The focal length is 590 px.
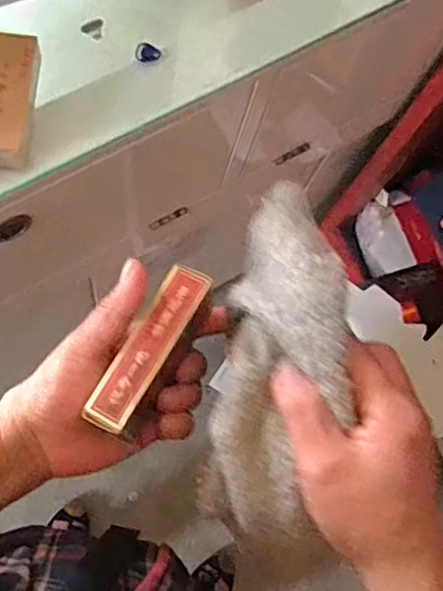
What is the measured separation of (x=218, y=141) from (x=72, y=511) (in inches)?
32.92

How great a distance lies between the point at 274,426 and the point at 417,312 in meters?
0.825

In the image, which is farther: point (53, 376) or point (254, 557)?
point (254, 557)

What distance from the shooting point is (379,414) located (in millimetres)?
296

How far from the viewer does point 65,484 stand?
1.275 meters

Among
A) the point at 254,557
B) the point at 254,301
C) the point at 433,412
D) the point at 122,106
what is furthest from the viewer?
the point at 254,557

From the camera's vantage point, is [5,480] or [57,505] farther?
[57,505]

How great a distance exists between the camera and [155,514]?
1.243m

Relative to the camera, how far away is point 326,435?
0.945 feet

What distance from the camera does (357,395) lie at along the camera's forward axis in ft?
0.988

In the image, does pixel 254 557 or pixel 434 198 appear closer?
pixel 434 198

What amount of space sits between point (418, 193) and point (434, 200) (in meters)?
0.033

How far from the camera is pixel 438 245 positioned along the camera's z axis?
107.2 centimetres

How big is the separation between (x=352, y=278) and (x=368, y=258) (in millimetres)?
43

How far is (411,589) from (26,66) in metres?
0.448

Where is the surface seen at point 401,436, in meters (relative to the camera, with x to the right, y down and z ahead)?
(0.085, 0.069, 0.292)

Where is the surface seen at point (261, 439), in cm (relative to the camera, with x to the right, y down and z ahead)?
(2.0, 7.6, 30.9)

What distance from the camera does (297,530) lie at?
31.2 cm

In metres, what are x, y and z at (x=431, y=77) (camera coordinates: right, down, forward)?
(0.254, -0.264, 0.800)

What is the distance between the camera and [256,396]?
314 mm

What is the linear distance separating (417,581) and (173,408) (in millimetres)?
156

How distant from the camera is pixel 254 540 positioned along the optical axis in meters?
1.207

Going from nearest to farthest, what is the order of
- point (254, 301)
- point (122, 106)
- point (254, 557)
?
point (254, 301), point (122, 106), point (254, 557)
